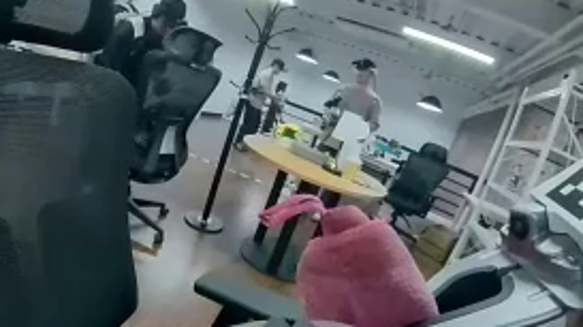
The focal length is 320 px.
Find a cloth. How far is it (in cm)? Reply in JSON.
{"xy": [355, 272], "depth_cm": 18.1}
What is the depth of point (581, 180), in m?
0.177
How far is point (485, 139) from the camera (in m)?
4.337
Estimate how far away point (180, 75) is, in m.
1.456
